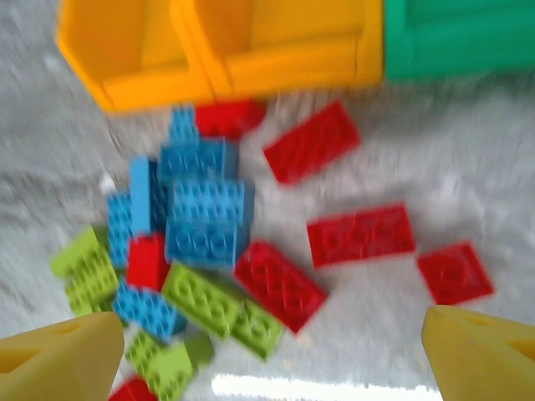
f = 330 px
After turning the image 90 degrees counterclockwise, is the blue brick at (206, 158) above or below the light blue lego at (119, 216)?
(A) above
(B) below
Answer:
(A) above
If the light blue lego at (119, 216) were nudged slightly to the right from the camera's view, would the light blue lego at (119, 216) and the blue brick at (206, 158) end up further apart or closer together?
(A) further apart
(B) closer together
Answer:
(B) closer together
